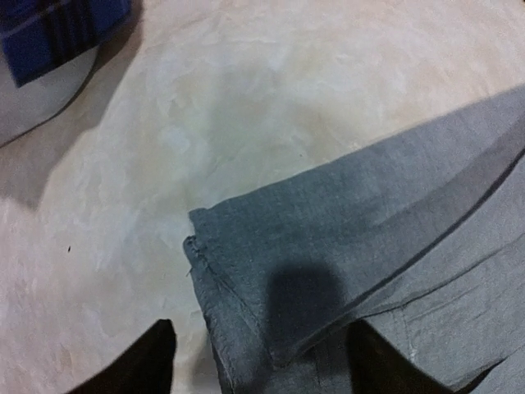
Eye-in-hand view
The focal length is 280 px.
### Say how the jaws should travel, in their own frame, to arrive at the plaid.
left 129 mm, up 126 mm, forward 80 mm

### Say how the jaws should travel, in their own frame, to arrive at the grey cloth seen at x=387, y=233.
right 66 mm, up 11 mm, forward 52 mm

